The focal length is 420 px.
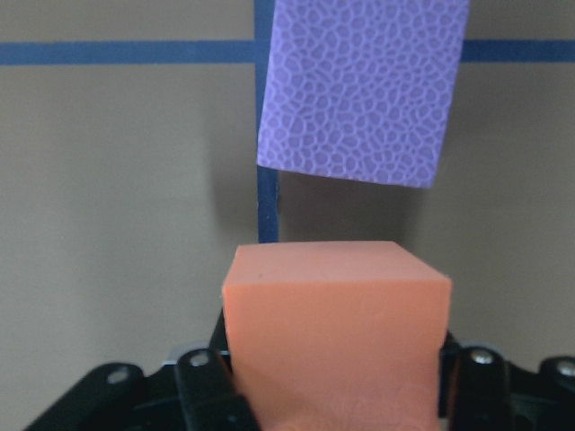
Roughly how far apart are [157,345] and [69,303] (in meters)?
0.048

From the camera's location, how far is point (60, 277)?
20.6cm

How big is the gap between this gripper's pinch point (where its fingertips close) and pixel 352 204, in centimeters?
6.3

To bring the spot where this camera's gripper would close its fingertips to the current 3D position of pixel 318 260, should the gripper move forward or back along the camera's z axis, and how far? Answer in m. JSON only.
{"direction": "back", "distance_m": 0.024}

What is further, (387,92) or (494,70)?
(494,70)

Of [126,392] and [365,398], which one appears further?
[365,398]

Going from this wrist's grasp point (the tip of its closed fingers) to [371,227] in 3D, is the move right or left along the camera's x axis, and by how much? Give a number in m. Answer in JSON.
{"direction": "right", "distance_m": 0.026}

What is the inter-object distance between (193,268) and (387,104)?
126 mm

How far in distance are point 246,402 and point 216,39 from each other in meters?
0.151

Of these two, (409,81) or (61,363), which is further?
(61,363)

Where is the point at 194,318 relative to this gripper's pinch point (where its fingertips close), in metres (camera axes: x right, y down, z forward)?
(-0.063, 0.015, 0.054)

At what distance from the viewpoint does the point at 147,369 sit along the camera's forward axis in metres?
0.101

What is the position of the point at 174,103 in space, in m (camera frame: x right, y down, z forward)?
(-0.054, -0.049, 0.188)

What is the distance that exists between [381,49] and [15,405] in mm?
250

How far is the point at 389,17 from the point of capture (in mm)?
125

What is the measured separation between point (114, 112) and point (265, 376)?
138 mm

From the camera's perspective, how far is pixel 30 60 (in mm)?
183

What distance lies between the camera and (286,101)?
0.422 ft

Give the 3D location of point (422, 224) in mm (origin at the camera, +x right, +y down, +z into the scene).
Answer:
(62, 5, 205)

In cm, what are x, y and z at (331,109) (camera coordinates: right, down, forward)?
(1.1, -3.2, 13.0)

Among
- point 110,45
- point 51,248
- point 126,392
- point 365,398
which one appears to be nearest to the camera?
point 126,392

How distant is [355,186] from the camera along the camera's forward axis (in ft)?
0.656

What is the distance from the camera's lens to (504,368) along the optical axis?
10.1 cm

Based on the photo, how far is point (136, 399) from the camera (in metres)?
0.094

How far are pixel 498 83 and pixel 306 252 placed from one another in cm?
12.2

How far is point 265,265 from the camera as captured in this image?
5.12 inches

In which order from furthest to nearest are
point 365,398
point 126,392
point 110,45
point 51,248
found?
point 51,248
point 110,45
point 365,398
point 126,392
